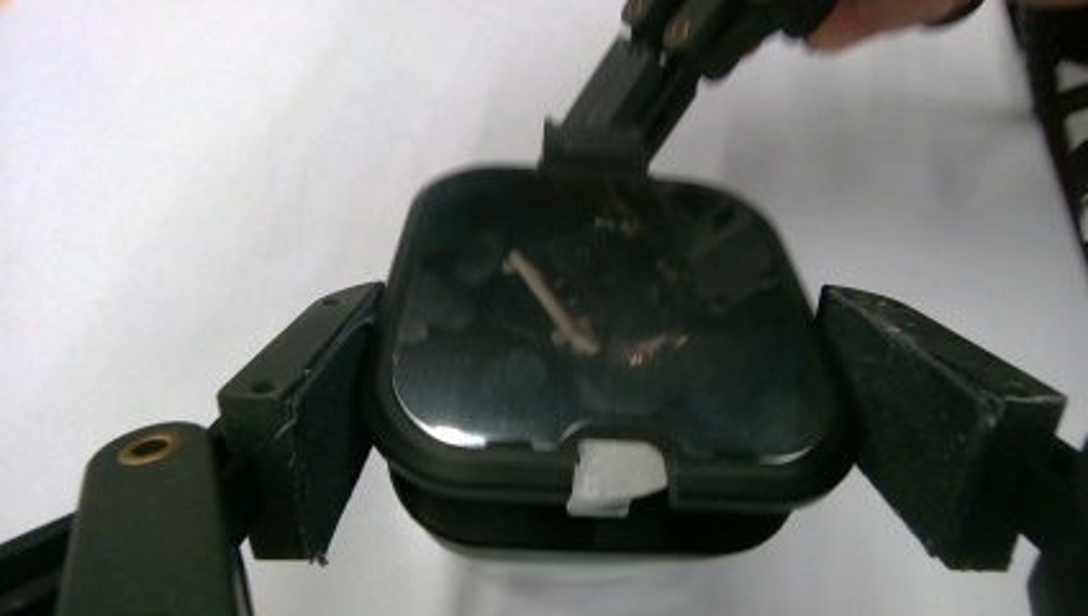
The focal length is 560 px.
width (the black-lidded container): 7 cm.
